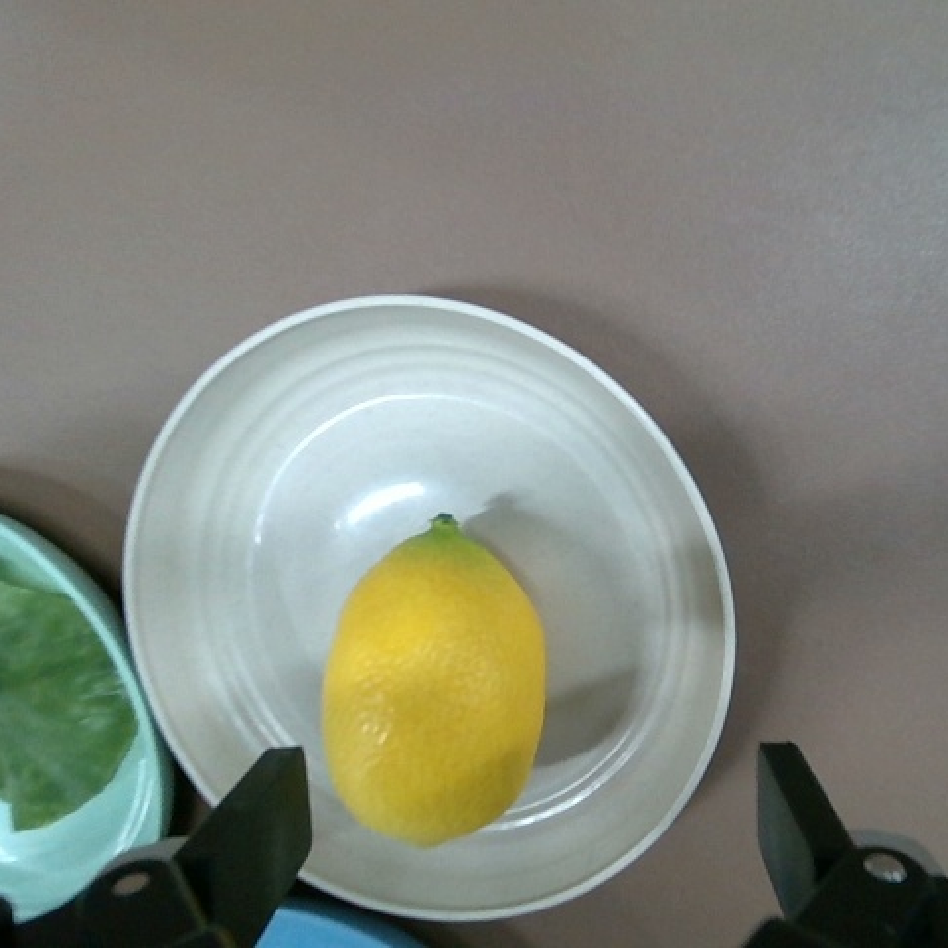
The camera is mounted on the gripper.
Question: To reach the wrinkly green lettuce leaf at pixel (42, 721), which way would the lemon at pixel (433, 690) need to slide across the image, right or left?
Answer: left

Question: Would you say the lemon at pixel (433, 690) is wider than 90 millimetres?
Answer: no

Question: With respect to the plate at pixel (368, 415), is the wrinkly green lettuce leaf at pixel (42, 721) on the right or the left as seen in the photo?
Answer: left

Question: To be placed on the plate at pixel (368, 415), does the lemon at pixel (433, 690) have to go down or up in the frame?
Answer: up

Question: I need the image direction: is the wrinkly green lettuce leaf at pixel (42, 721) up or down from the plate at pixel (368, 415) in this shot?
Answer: down

